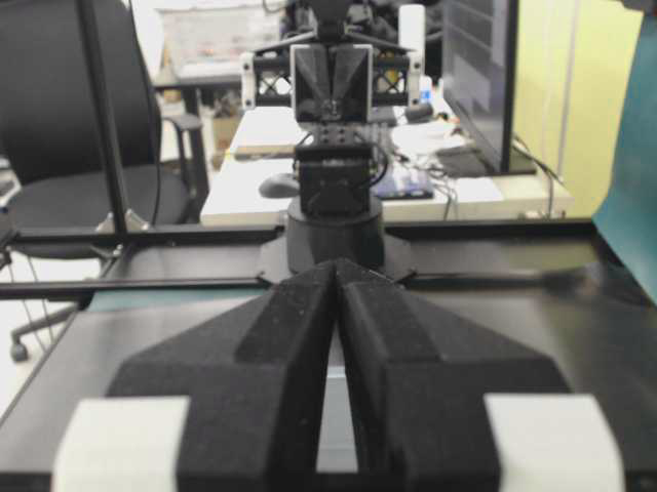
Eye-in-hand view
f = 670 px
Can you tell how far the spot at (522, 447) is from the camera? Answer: 0.072 meters
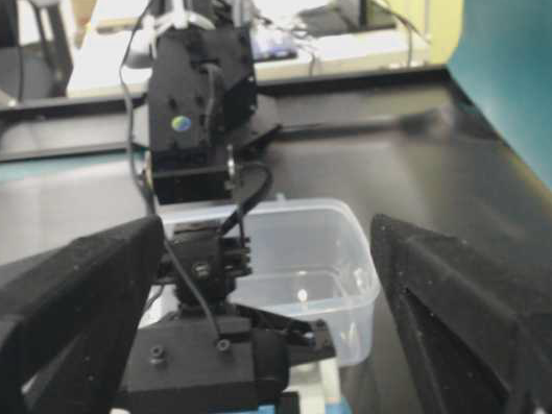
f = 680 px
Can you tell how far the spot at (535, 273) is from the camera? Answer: 0.106 meters
